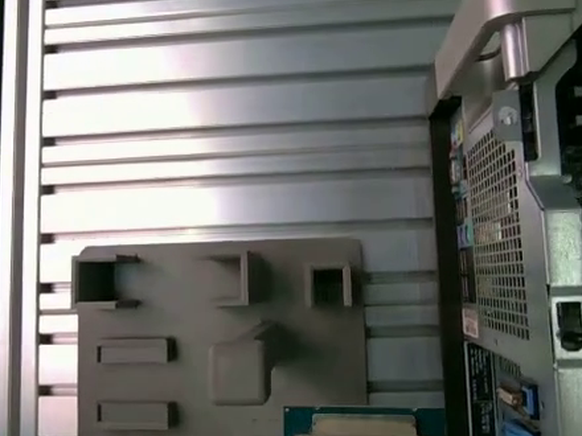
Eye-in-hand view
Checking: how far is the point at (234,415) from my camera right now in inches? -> 15.0 inches
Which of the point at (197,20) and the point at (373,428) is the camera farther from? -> the point at (197,20)
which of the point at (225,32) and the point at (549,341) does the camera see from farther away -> the point at (225,32)
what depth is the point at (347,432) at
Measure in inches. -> 4.9 inches
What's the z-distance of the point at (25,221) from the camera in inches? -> 16.4 inches
